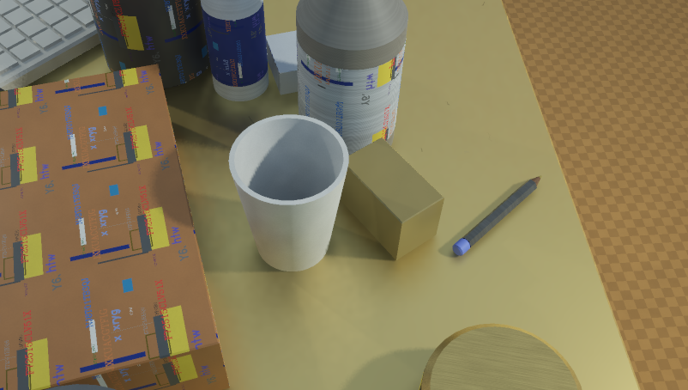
Out of the spot at <67, 36> and the pencil at <495, 216>, the one further from the camera is the spot at <67, 36>.
The cup at <290, 173> lies at a distance from the pencil at <495, 216> of about 13.7 cm.
The block at <391, 198> and the spot at <666, 158> are 110.7 cm apart.
The block at <391, 198> sits 43.6 cm from the camera.
Relative to the camera, the cup at <290, 173> sits at a depth of 44.9 cm.
